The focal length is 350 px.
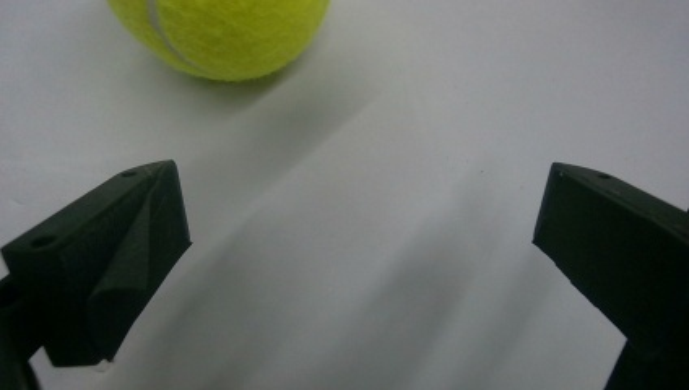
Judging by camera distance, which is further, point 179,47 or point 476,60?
point 476,60

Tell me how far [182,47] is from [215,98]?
1.25 inches

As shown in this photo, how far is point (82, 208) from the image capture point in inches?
2.46

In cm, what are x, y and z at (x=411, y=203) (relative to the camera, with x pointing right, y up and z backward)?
(2.3, -0.3, -12.1)

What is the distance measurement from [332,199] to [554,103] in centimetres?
10.5

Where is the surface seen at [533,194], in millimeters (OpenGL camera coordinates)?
(69, 0, -129)

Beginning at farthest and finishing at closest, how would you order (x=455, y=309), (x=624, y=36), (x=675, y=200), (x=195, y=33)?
(x=624, y=36) > (x=675, y=200) > (x=455, y=309) > (x=195, y=33)

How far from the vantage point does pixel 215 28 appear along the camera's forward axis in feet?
0.288

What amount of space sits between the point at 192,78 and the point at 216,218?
0.053m

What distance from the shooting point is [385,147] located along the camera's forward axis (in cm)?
12.7

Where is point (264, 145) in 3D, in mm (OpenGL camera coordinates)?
(-27, 17, -120)

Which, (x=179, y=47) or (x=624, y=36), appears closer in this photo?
(x=179, y=47)

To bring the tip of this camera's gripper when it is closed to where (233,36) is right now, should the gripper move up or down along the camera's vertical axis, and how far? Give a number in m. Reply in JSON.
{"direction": "up", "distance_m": 0.036}

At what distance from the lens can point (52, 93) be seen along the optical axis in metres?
0.115

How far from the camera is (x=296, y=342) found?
0.100 metres

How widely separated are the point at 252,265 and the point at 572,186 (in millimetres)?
86

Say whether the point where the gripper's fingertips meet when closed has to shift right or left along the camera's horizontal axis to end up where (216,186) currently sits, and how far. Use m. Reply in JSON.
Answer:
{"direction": "left", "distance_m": 0.046}

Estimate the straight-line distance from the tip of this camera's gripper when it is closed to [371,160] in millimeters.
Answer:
19

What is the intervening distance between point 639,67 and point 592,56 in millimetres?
24

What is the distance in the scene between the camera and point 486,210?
0.124 metres

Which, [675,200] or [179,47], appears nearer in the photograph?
[179,47]

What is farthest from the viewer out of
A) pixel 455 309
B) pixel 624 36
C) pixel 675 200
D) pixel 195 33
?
pixel 624 36

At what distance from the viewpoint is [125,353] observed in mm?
92

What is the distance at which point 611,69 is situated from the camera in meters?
0.159

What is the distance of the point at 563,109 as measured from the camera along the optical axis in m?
0.146

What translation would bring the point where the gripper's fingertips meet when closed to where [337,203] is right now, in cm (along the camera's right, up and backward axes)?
(-0.7, -0.7, -0.9)

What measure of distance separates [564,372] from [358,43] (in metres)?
0.136
